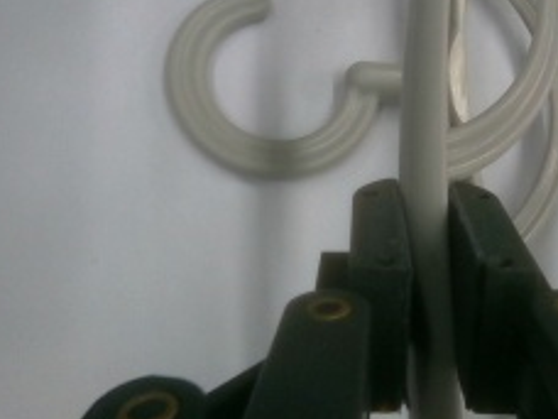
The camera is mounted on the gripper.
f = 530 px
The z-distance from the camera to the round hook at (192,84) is 17.0 cm.
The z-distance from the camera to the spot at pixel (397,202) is 9.4 cm.
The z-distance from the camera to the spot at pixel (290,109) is 17.6 cm.
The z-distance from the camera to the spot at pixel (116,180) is 16.4 cm.
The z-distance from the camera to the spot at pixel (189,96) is 16.9 cm.
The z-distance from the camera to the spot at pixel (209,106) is 16.9 cm.
